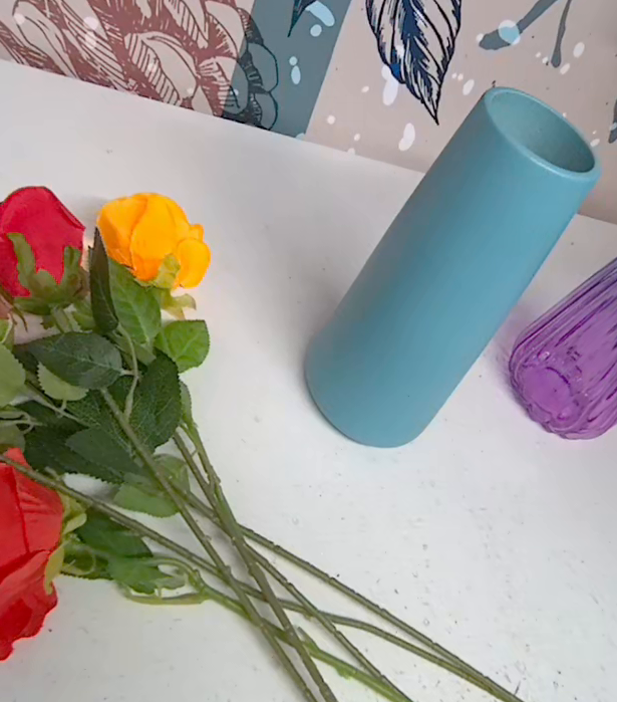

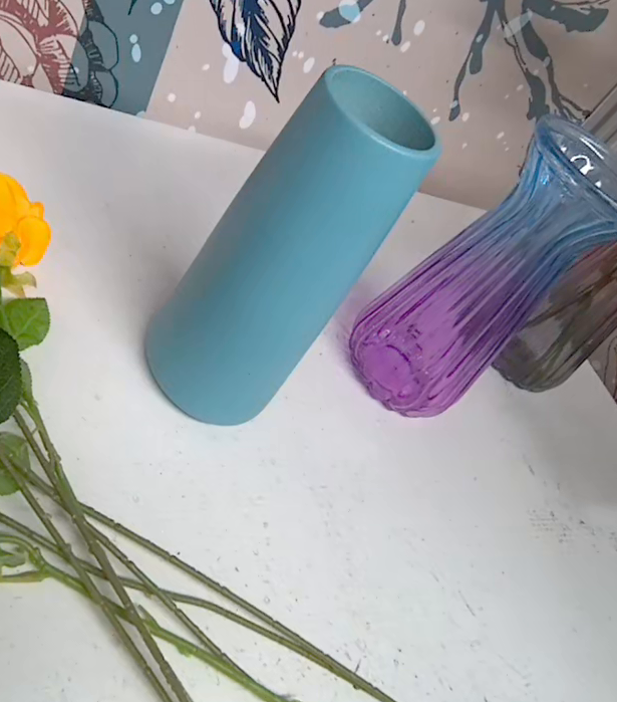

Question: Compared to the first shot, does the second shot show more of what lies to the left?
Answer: no

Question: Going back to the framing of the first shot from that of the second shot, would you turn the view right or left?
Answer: left

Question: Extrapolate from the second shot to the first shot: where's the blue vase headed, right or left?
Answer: right

